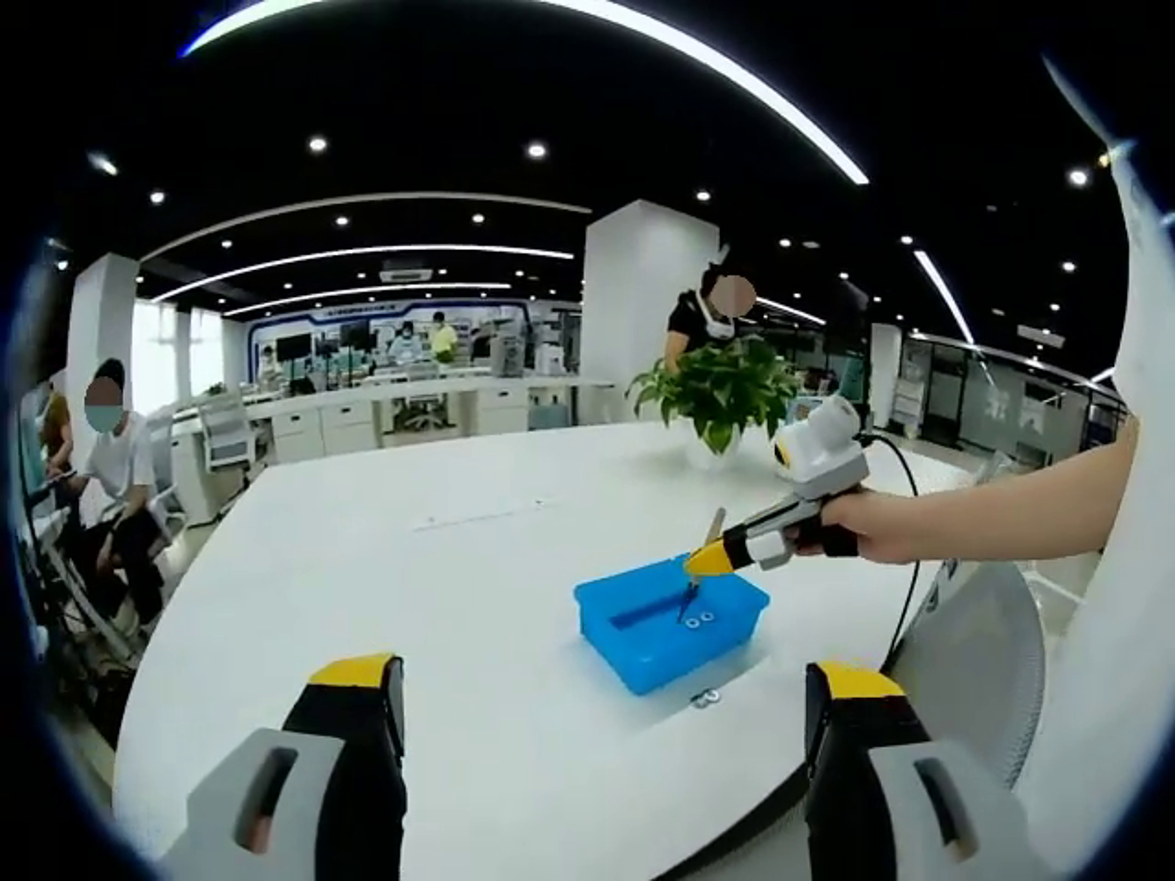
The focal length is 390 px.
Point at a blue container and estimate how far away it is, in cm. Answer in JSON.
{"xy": [630, 606], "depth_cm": 40.4}
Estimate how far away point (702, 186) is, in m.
2.576
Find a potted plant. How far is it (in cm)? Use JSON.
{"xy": [737, 386], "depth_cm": 78.8}
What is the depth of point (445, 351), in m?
4.883
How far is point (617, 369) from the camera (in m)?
3.283
